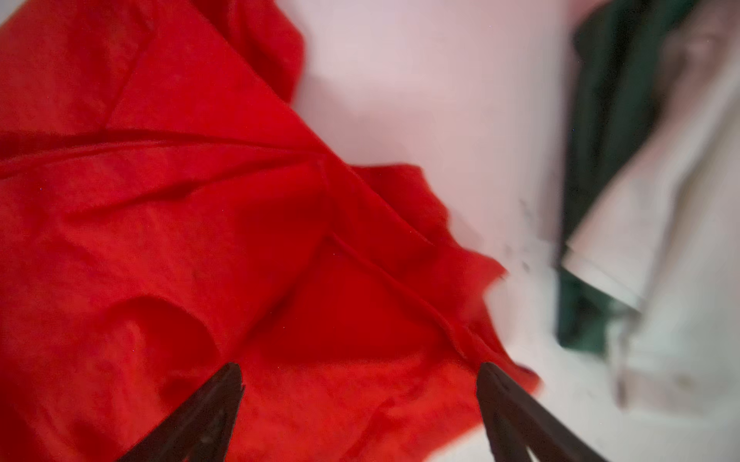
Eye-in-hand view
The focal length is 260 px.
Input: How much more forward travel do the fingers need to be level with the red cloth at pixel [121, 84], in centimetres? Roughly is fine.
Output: about 6 cm
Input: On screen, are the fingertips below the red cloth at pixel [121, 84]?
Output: yep
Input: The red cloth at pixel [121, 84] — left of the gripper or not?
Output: yep
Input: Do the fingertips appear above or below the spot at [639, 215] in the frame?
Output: below
